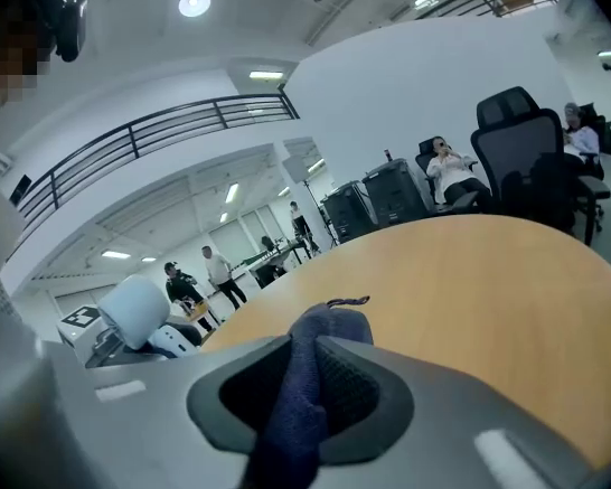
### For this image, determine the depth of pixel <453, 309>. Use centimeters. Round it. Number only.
19

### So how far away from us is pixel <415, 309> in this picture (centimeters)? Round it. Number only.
24

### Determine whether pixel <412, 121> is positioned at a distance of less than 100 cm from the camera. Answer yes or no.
No

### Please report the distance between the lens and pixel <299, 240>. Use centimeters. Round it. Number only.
274

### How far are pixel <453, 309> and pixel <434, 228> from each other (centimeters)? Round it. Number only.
34

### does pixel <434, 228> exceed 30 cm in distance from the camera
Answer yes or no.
Yes

